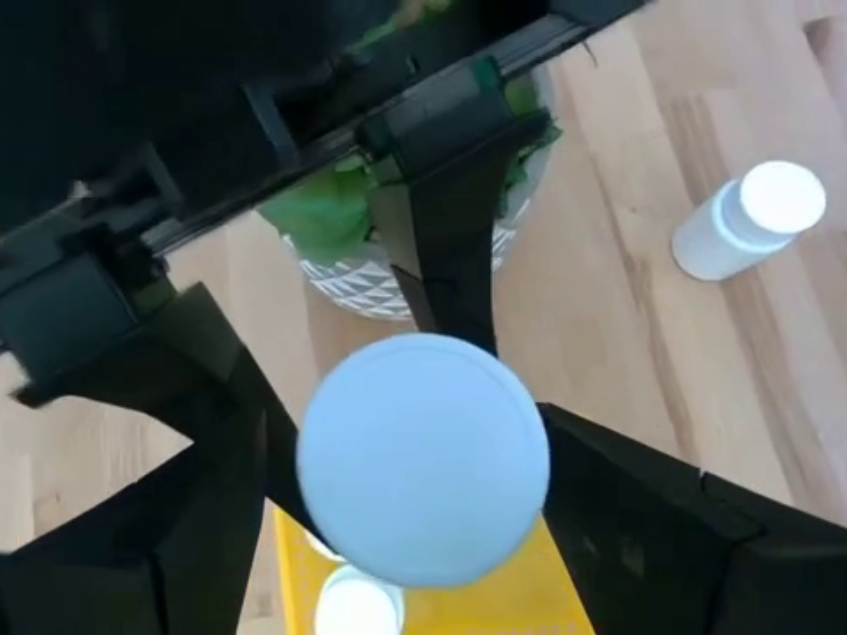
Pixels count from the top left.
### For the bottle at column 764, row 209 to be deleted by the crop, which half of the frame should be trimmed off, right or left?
Right

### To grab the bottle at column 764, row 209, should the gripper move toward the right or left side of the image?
Right

